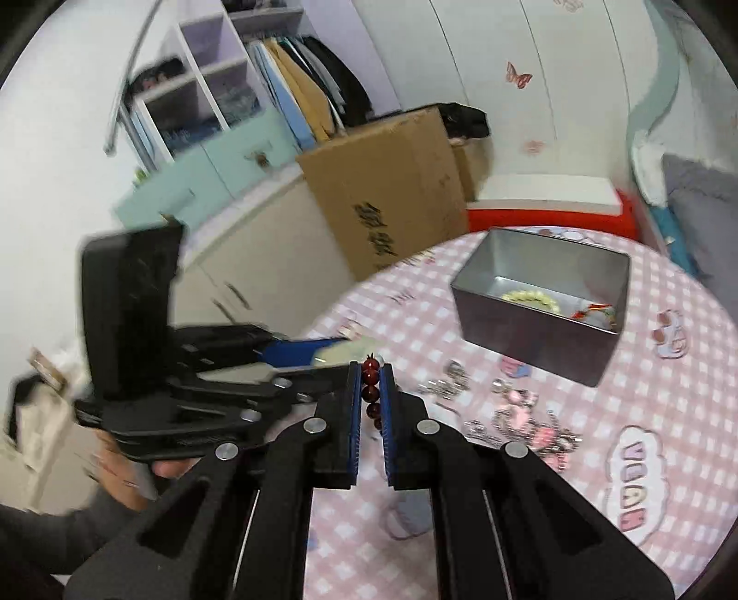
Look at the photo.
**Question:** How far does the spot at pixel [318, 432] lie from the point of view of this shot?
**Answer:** 8 centimeters

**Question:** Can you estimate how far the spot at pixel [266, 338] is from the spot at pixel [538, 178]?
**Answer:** 137 centimeters

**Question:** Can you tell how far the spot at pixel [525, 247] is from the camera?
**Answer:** 24 centimeters

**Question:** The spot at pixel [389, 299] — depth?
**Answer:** 34 centimeters

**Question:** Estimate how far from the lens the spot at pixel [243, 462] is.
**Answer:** 6 centimeters

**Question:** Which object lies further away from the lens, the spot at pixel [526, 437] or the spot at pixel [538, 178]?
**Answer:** The spot at pixel [538, 178]

